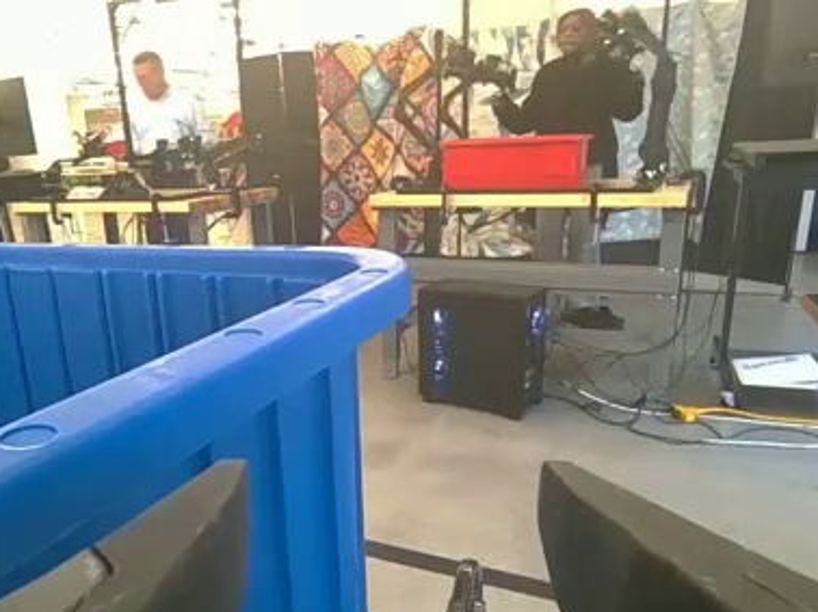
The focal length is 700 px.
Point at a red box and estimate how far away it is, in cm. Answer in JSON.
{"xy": [539, 161], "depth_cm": 264.5}
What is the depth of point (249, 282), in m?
0.287
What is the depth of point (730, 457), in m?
2.344
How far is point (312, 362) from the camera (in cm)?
19.0
